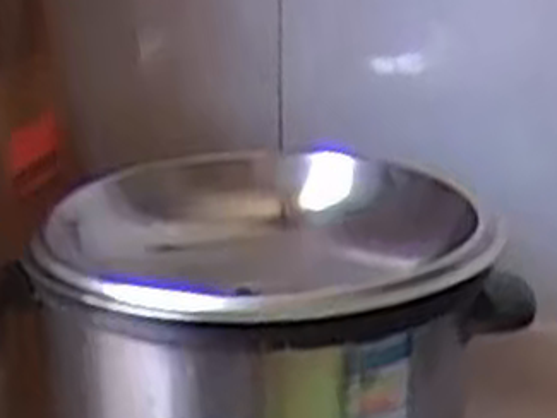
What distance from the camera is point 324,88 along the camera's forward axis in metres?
1.15

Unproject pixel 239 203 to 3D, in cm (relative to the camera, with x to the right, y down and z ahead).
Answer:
(-2.7, -0.4, 88.8)

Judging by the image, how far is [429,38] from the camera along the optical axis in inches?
46.15

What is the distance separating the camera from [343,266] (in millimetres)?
828

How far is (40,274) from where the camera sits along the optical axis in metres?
0.72

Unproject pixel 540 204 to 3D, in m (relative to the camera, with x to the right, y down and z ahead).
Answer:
(0.276, -0.004, 1.388)

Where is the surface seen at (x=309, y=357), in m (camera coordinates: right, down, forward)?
(0.016, 0.077, 0.679)

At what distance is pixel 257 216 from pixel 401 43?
0.34m

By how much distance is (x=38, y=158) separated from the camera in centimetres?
97.1

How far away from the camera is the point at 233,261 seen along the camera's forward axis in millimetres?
845

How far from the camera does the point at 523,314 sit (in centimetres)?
79.6

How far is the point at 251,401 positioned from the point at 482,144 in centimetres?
66.5

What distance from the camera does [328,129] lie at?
47.91 inches

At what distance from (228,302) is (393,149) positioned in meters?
0.65

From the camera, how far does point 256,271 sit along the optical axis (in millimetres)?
833

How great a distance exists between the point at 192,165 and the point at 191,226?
5.2 cm

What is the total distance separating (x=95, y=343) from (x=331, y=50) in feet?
1.59

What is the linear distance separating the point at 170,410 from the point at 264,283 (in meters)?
0.14
